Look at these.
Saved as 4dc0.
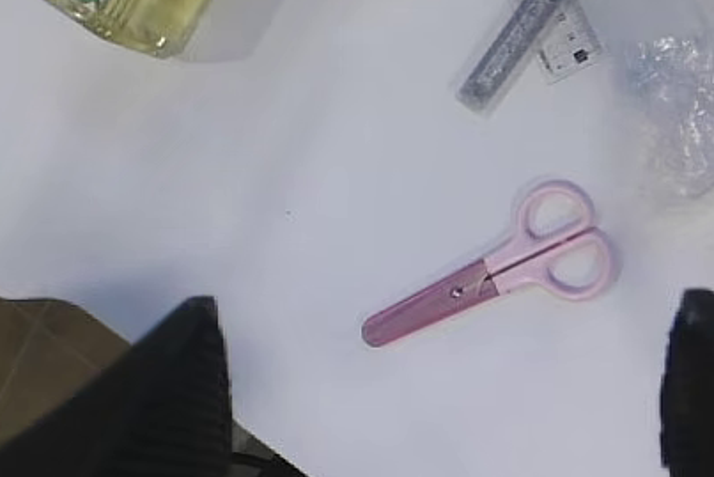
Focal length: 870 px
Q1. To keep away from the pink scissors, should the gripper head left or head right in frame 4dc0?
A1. left

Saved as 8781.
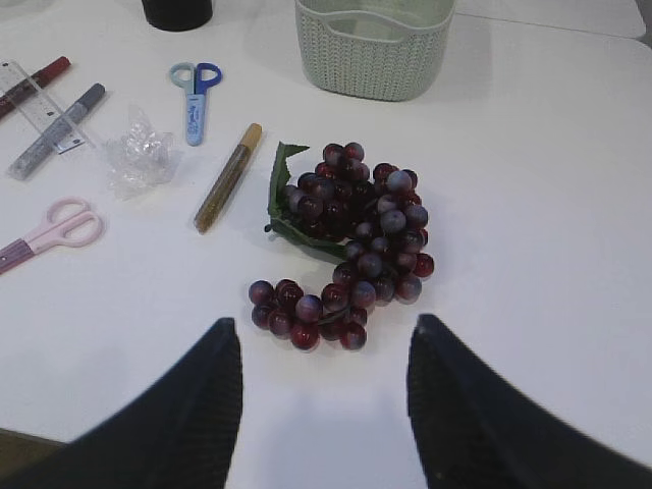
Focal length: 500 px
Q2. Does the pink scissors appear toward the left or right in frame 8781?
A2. left

